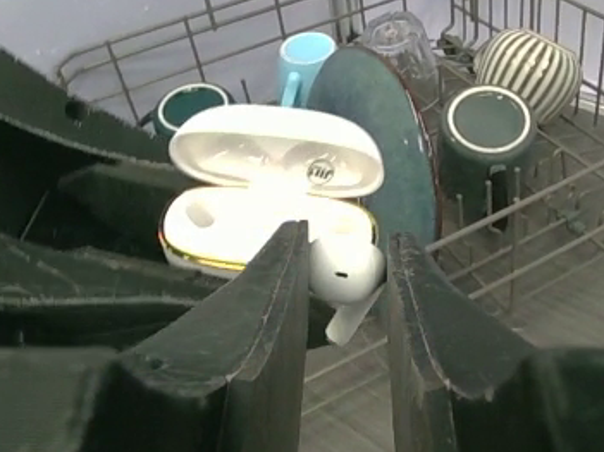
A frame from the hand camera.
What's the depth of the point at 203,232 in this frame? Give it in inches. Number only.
6.6
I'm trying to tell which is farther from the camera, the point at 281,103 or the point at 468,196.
point at 281,103
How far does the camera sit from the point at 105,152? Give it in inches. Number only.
7.2
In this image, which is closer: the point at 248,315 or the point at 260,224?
point at 248,315
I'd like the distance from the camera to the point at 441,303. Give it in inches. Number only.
3.9
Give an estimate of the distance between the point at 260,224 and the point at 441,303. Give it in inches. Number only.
3.0
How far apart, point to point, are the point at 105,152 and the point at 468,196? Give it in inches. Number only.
17.6
